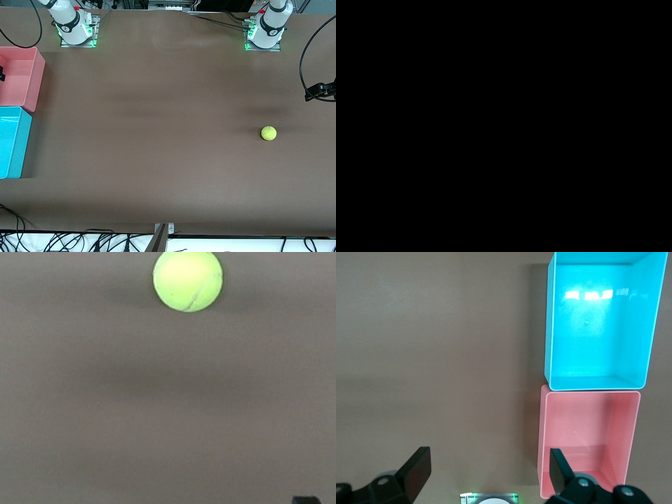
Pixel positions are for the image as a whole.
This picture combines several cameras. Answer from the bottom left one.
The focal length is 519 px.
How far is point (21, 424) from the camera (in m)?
0.57
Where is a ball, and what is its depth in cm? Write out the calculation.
Location: (186, 276)
Endpoints: (152, 277), (223, 277)
Span in pixels = 223 - 152 = 71 px
True span ≈ 6.6 cm
Depth = focal length × true span / span in pixels = 519 × 6.6 / 71 = 48.2 cm
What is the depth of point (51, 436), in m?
0.57
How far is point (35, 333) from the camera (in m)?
0.54
